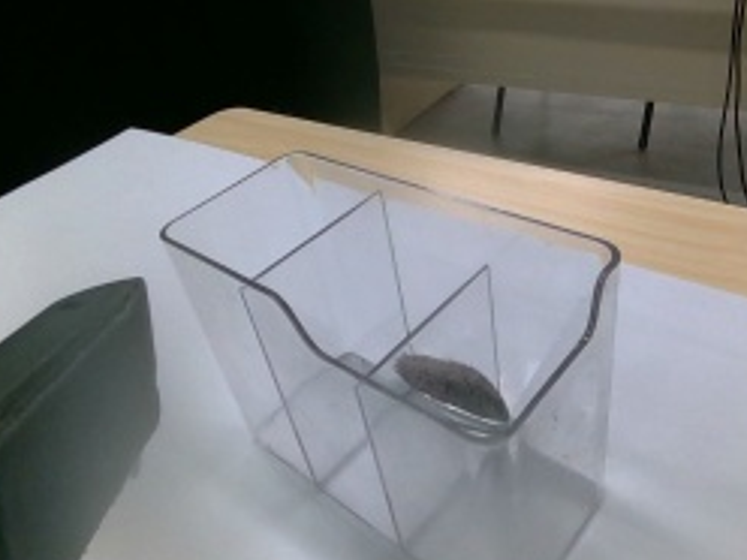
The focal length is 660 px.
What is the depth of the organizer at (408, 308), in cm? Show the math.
Real span ≈ 14.9 cm
Edges: (218, 193), (604, 466)
Apparent span = √((604 − 218)² + (466 − 193)²) = 473 px
Depth = focal length × real span / apparent span = 660 × 14.9 / 473 = 20.8 cm
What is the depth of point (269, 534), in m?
0.226
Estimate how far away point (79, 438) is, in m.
0.068
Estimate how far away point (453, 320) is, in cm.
18.8
